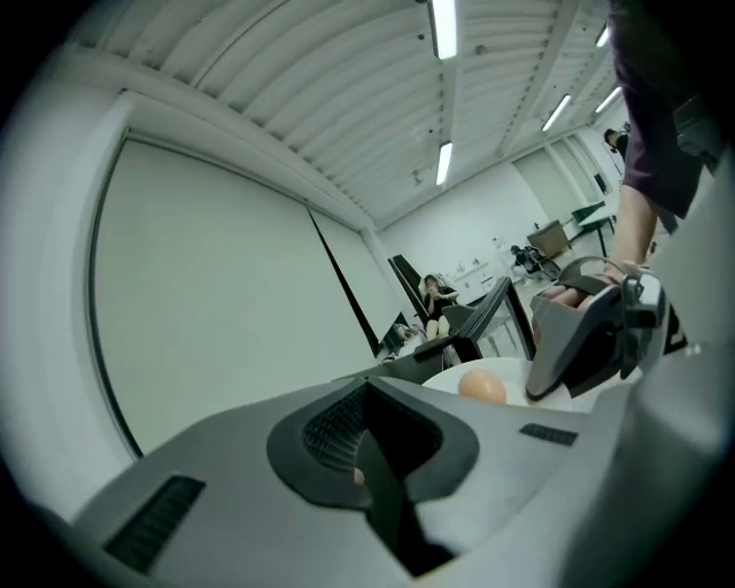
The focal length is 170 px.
### Tell me how far into the scene the surface at <404, 252> sits, measured from the camera. Use m. No need to be exact.
approx. 4.3 m

### how far the surface at <268, 275> from the surface at <357, 291>
Use m. No need to be exact.
approx. 1.1 m

### How far is the surface at <357, 291> from where the picture was taken? Use m. No need to be exact.
approx. 2.0 m

### Which one is more in the foreground, the surface at <250, 280> or the surface at <324, 176>?
the surface at <250, 280>

